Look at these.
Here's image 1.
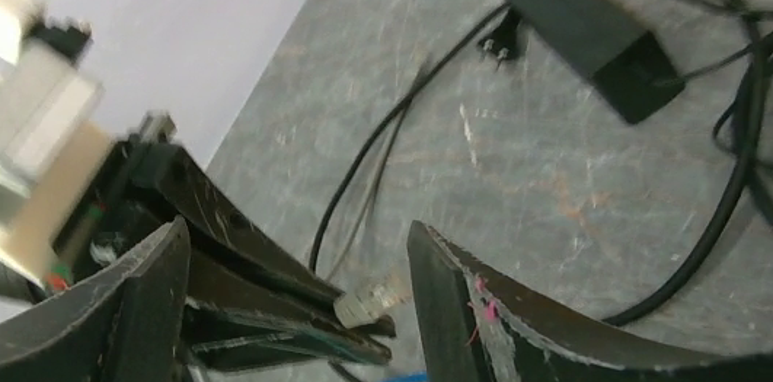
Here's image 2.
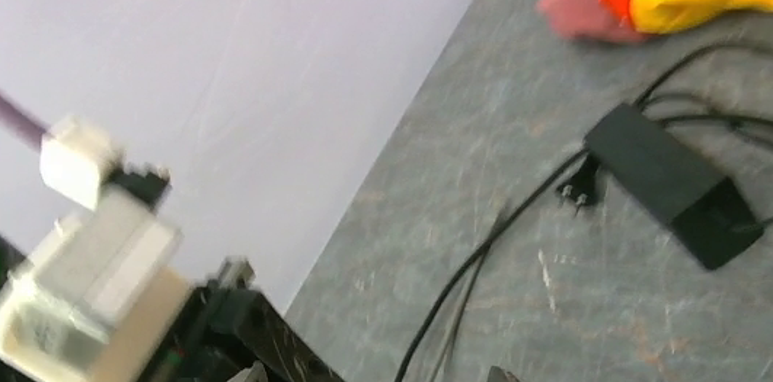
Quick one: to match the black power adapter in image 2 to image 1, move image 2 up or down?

up

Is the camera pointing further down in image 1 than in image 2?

yes

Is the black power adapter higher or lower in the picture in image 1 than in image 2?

higher

